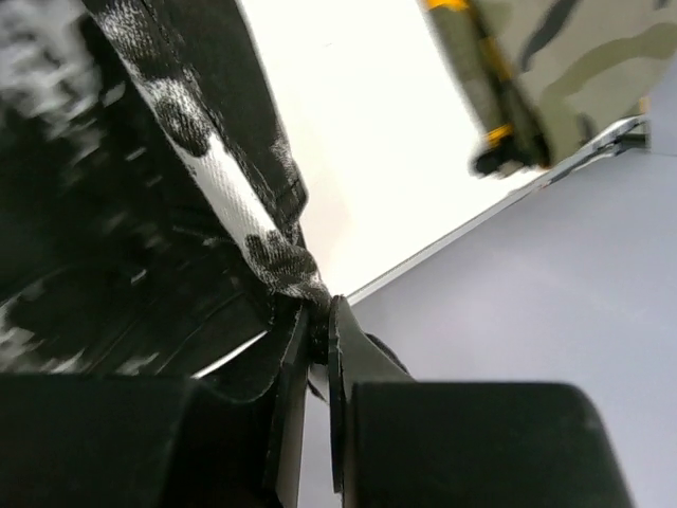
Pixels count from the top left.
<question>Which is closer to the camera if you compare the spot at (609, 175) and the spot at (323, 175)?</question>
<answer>The spot at (323, 175)</answer>
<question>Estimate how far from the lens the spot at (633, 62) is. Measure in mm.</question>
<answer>343 mm</answer>
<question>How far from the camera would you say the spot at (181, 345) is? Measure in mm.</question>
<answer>277 mm</answer>
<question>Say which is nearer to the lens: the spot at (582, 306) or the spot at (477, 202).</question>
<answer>The spot at (582, 306)</answer>
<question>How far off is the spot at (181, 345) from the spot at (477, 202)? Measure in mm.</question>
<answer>286 mm</answer>
